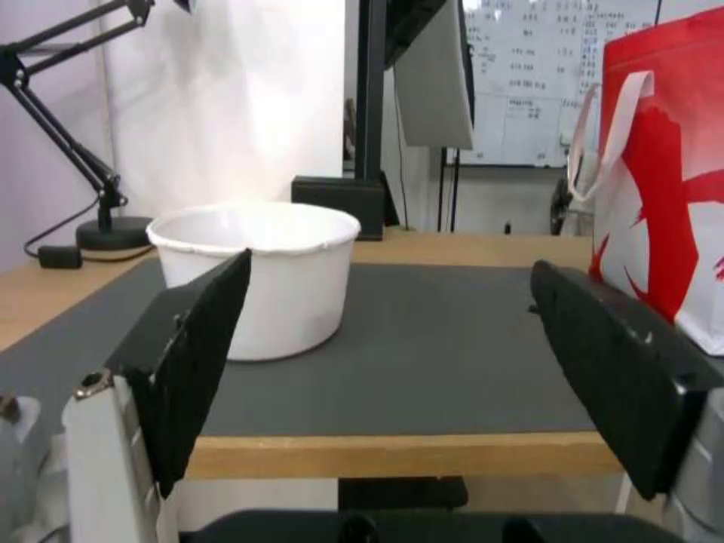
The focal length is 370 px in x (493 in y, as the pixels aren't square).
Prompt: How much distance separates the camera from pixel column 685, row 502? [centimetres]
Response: 7 centimetres.

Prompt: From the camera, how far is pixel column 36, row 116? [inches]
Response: 26 inches.

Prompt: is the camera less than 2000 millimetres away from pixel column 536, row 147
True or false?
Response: False.

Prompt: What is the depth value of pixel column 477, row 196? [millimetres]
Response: 3265 millimetres.

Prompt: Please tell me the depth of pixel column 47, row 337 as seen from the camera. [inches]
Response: 15 inches.

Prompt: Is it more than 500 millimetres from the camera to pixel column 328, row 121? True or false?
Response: True.

